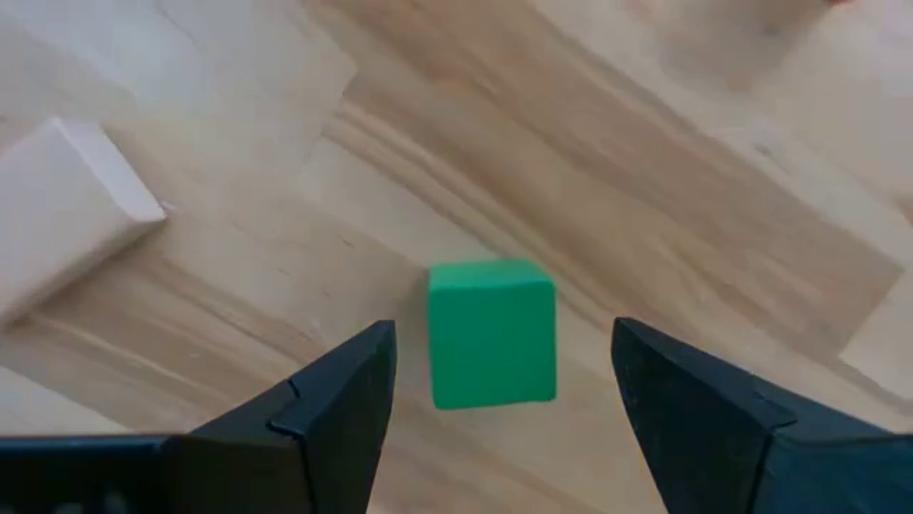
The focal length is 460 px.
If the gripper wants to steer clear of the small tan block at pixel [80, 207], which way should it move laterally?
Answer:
Right
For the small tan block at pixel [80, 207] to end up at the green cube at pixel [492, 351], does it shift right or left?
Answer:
Right
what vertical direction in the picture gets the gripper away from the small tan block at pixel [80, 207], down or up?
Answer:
Down
